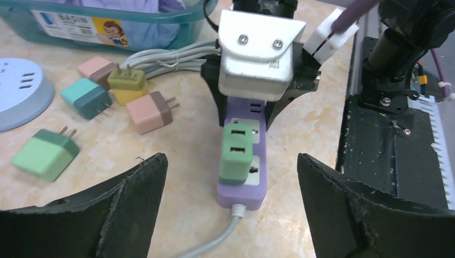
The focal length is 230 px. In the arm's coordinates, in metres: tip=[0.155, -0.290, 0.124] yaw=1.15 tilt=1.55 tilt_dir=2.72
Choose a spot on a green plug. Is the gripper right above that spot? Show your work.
Green plug: pixel (236, 150)
Where the gripper would land: (228, 217)
Error right in the image ≈ 0.006 m
Error up in the image ≈ 0.031 m
Image right, in the arm's axes = (cos(yaw), sin(yaw)) = (cos(1.15), sin(1.15)) = (0.408, 0.913)
Image up, in the arm's axes = (-sin(yaw), cos(yaw)) = (-0.913, 0.408)
Move = error right × image right + error up × image up = 0.006 × (0.408, 0.913) + 0.031 × (-0.913, 0.408) = (-0.026, 0.018) m
Goal = tip + move = (0.155, -0.290) + (-0.026, 0.018) = (0.129, -0.272) m
Length of the move = √((-0.026)² + 0.018²) = 0.032 m
Lined up (within 0.02 m)? 0.032 ≥ 0.02, so no
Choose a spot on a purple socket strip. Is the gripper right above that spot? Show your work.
Purple socket strip: pixel (240, 191)
Where the gripper would land: (228, 217)
Error right in the image ≈ 0.012 m
Error up in the image ≈ 0.015 m
Image right, in the arm's axes = (cos(yaw), sin(yaw)) = (cos(1.15), sin(1.15)) = (0.408, 0.913)
Image up, in the arm's axes = (-sin(yaw), cos(yaw)) = (-0.913, 0.408)
Move = error right × image right + error up × image up = 0.012 × (0.408, 0.913) + 0.015 × (-0.913, 0.408) = (-0.009, 0.017) m
Goal = tip + move = (0.155, -0.290) + (-0.009, 0.017) = (0.146, -0.273) m
Length of the move = √((-0.009)² + 0.017²) = 0.019 m
Lined up (within 0.02 m)? 0.019 < 0.02, so yes
